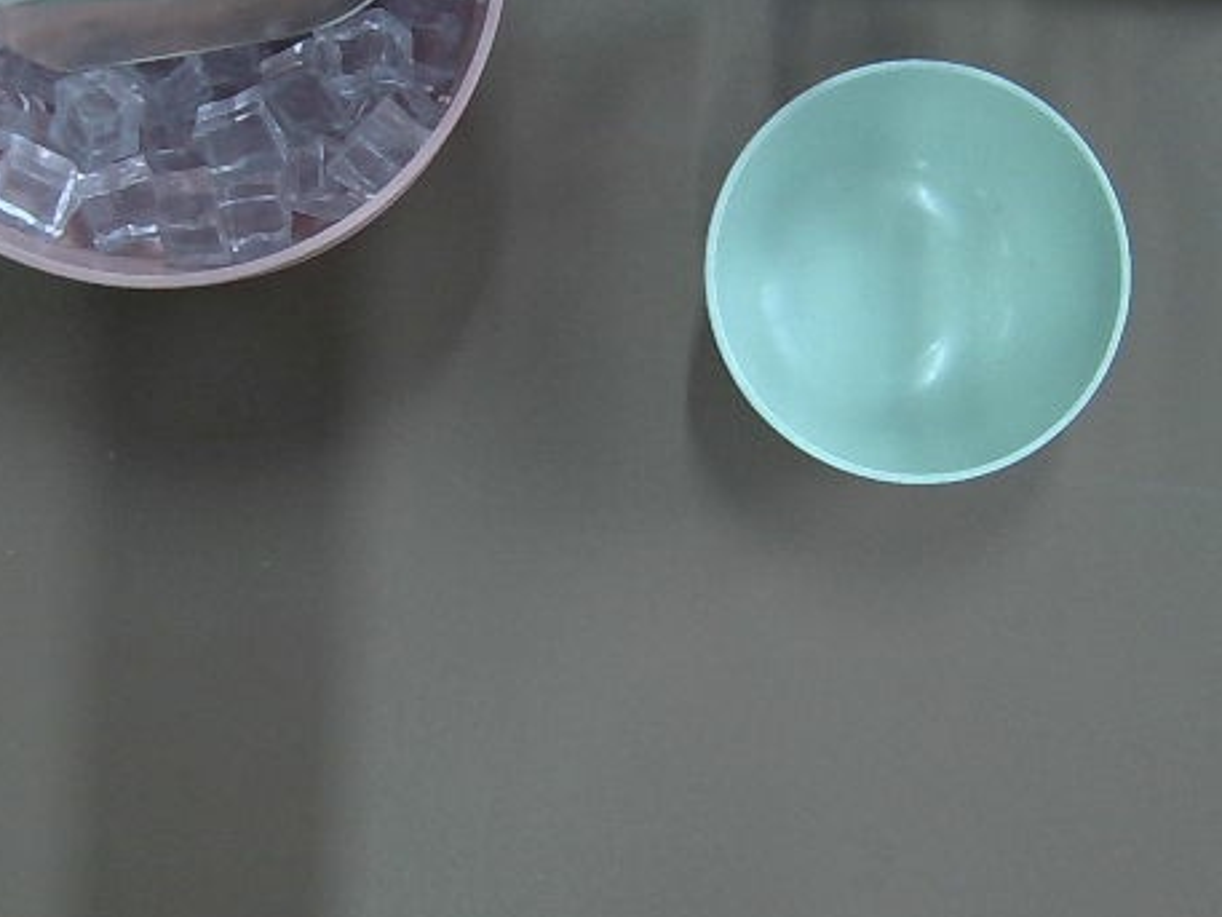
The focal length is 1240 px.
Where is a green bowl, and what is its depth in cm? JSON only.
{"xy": [915, 274], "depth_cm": 44.1}
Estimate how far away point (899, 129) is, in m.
0.419
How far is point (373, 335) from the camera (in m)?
0.445
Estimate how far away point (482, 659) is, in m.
0.442
